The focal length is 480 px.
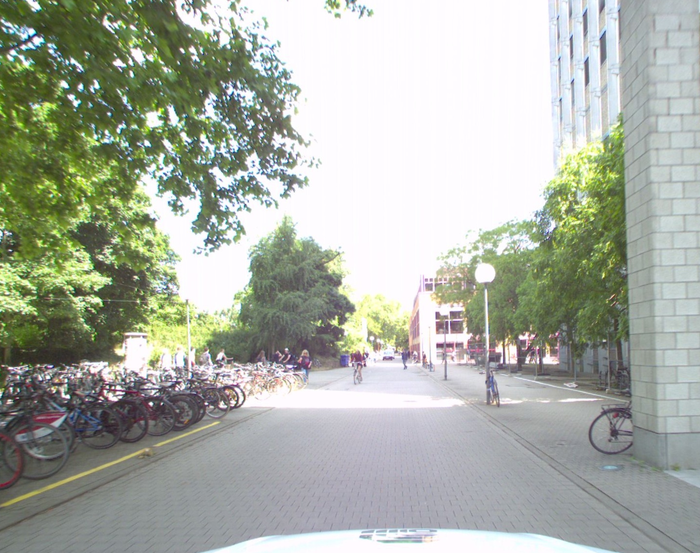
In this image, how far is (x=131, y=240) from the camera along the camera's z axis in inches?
358

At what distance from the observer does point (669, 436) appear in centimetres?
523

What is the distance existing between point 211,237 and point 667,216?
670 centimetres

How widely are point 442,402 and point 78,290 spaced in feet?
63.5

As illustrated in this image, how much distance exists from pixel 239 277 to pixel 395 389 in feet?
64.0

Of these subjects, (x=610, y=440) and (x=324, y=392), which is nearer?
(x=610, y=440)

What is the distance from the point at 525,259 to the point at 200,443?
23.5 meters

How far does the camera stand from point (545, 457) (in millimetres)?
6367

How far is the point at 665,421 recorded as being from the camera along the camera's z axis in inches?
207

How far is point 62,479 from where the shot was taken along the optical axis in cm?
588

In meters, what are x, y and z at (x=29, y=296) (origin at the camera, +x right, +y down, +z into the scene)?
(-12.86, 0.95, 20.58)

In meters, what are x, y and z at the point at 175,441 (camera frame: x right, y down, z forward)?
(-3.08, 2.90, 8.39)

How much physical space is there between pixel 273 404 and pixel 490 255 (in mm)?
32557

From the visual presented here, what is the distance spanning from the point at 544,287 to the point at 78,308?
2106cm

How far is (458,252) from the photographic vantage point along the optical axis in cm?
4684

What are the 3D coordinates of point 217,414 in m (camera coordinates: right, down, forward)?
(-3.39, 3.53, 12.23)

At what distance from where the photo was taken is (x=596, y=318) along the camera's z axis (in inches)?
497

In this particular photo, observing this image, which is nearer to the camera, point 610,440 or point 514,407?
point 610,440

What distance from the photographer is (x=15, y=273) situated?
825 inches

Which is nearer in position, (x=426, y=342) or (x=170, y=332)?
(x=170, y=332)

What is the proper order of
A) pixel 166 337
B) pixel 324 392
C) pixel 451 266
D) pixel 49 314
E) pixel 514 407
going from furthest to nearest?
1. pixel 451 266
2. pixel 166 337
3. pixel 49 314
4. pixel 324 392
5. pixel 514 407

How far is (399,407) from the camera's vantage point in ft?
42.6

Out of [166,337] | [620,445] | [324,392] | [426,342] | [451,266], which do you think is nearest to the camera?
[620,445]
